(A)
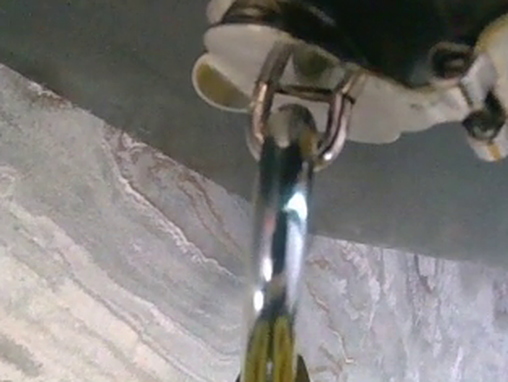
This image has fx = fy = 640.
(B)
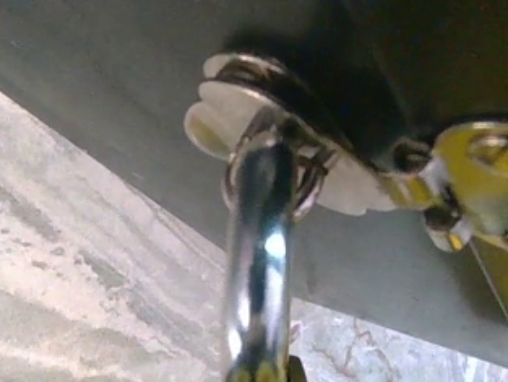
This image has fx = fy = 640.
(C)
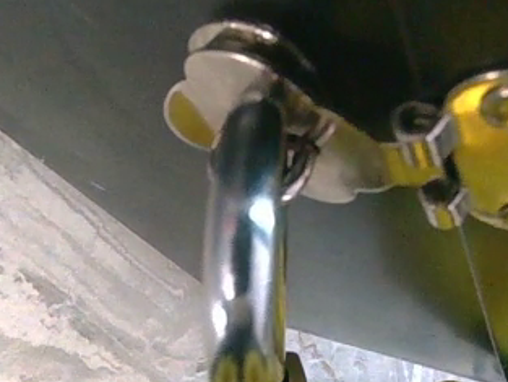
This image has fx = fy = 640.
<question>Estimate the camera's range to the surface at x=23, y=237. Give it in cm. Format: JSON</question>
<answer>{"result_cm": 11.5}</answer>
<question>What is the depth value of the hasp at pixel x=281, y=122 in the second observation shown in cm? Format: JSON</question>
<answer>{"result_cm": 6.6}</answer>
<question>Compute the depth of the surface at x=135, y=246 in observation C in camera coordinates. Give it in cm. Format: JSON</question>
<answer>{"result_cm": 14.2}</answer>
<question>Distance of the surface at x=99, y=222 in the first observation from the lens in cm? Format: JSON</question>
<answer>{"result_cm": 11.4}</answer>
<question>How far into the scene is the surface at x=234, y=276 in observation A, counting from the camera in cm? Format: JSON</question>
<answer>{"result_cm": 15.1}</answer>
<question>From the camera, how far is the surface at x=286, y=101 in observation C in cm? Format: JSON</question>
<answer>{"result_cm": 6.3}</answer>
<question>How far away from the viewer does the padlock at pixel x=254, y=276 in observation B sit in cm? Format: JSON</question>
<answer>{"result_cm": 6.2}</answer>
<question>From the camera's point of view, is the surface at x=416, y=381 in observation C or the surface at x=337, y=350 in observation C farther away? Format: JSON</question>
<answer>{"result": "surface at x=416, y=381 in observation C"}</answer>
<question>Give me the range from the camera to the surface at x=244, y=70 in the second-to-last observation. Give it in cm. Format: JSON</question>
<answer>{"result_cm": 6.7}</answer>
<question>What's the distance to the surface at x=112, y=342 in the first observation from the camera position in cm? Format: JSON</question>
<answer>{"result_cm": 12.1}</answer>
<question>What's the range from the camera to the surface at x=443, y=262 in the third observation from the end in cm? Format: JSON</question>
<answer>{"result_cm": 28.9}</answer>
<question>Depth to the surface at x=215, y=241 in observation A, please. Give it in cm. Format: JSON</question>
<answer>{"result_cm": 14.3}</answer>
